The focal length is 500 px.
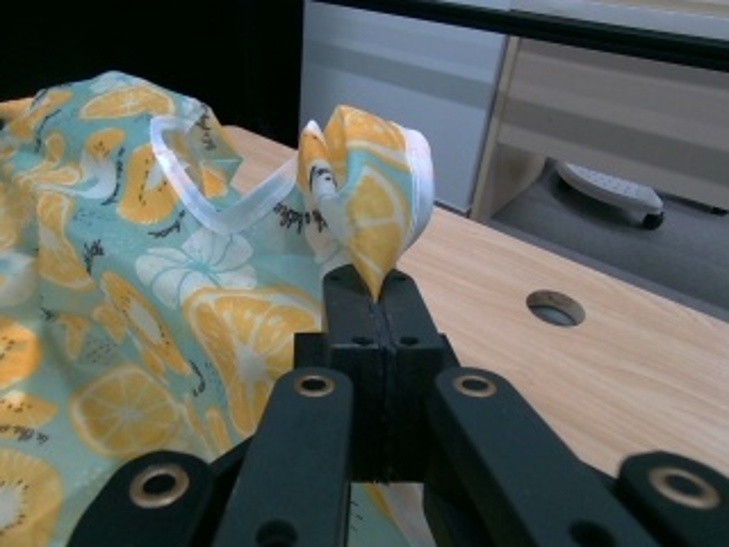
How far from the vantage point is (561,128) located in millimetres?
1390

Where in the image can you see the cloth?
[67, 331]

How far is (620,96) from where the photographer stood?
1278 millimetres

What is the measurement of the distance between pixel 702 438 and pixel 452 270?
22.7cm

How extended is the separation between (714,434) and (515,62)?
1.22 meters

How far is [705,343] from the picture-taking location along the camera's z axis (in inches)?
17.04

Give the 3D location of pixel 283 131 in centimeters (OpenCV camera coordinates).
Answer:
(-28.5, -49.6, 170.7)

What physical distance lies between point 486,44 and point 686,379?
1.19m

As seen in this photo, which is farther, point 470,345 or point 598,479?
point 470,345

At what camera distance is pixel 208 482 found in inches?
2.14

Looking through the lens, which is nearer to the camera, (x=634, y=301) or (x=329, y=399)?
(x=329, y=399)

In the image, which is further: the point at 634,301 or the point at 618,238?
the point at 618,238

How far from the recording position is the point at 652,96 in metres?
1.24

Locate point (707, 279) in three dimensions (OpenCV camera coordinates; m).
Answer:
(0.997, 0.017, 1.536)

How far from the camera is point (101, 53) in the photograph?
1.13 meters

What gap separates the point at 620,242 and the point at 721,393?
1.41 m

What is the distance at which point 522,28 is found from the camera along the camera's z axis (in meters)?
1.01

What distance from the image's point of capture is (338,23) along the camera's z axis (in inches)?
61.15
